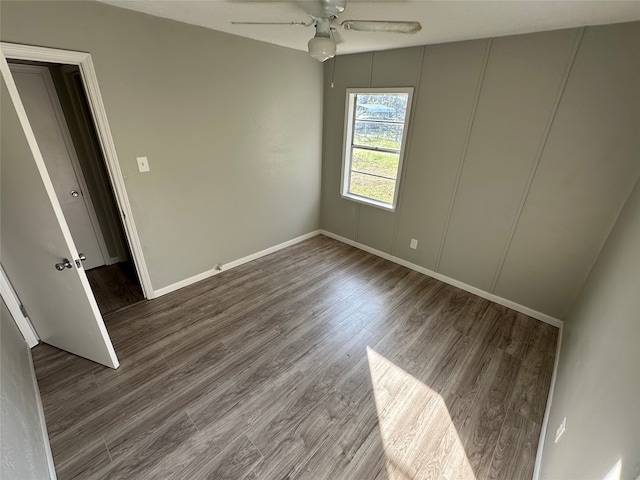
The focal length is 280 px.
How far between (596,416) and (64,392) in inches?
116

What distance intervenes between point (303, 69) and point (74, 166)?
2772 mm

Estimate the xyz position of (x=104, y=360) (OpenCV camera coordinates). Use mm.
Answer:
(-1602, 896, 2053)

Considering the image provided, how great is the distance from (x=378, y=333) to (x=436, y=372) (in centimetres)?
55

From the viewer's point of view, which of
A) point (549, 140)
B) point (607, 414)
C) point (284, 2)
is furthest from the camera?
point (549, 140)

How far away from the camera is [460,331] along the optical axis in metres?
2.52

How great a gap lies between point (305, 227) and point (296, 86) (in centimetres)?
189

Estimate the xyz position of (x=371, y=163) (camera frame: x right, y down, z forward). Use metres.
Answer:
(0.67, -0.99, 3.59)

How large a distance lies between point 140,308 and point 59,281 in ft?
3.22

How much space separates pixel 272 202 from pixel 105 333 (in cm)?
222

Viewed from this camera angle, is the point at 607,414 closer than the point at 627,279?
Yes

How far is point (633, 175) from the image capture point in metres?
2.01

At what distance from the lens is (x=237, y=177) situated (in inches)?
123

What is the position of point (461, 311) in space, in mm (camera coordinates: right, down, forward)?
(1425, 720, 2781)

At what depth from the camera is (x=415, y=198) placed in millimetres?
3232

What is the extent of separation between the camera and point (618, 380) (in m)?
1.04

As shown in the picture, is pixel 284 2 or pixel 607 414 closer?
pixel 607 414

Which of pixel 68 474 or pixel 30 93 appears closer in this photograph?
pixel 68 474

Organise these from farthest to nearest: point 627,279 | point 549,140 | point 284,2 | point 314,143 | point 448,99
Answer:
point 314,143 > point 448,99 > point 549,140 > point 284,2 > point 627,279

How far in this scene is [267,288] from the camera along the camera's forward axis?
3.07 metres

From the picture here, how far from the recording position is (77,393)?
1870 millimetres

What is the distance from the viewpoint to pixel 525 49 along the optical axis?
2232 mm

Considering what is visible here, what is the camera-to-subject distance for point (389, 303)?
288 centimetres
